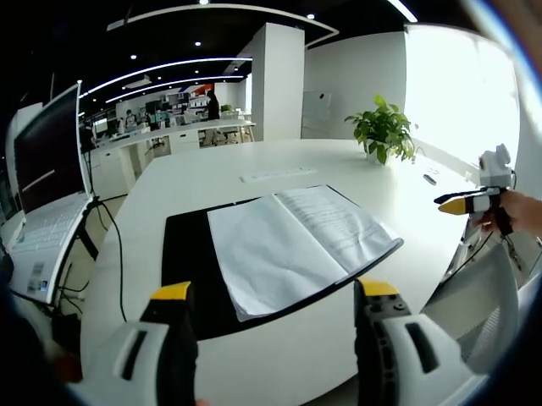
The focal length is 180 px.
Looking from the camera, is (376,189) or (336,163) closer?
(376,189)

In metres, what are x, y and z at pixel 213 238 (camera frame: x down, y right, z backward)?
(0.073, -0.122, -0.349)

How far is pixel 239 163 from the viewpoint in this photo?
754 mm

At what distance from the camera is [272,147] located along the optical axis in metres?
1.01

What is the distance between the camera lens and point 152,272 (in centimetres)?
25.6

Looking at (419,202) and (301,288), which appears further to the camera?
(419,202)

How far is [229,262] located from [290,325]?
150 mm

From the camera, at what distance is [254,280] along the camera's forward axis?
10.36 inches

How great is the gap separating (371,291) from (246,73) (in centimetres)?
745.2

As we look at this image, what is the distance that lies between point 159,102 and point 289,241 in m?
5.95

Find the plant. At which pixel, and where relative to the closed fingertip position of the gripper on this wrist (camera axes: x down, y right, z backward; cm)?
(383, 127), offset (-43.1, 53.8, -58.5)

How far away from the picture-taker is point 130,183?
2.04 meters

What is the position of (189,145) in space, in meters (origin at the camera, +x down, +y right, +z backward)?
(-0.764, -1.107, -2.087)

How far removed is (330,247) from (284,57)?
313.4cm

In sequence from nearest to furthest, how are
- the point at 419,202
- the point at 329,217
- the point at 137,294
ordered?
the point at 137,294 < the point at 329,217 < the point at 419,202

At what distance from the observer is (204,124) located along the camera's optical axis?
2438 mm

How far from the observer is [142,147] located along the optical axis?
97.93 inches

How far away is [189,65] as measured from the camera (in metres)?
4.09
